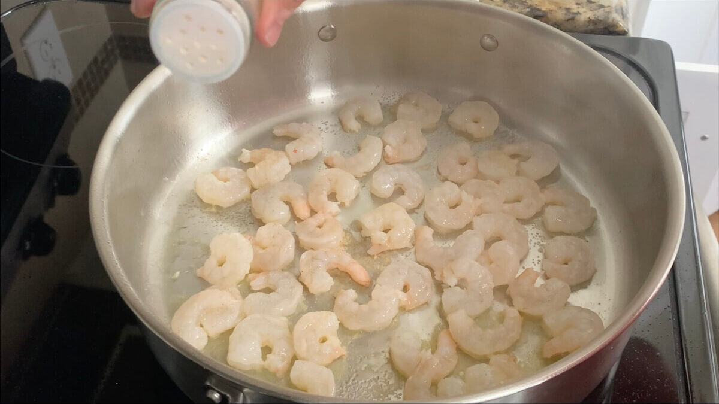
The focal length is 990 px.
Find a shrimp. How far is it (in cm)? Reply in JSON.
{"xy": [482, 376], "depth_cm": 44.0}
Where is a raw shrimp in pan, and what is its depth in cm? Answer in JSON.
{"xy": [208, 315], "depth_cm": 47.4}
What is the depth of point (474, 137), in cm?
58.7
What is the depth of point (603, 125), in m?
0.556
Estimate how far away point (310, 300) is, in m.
0.497
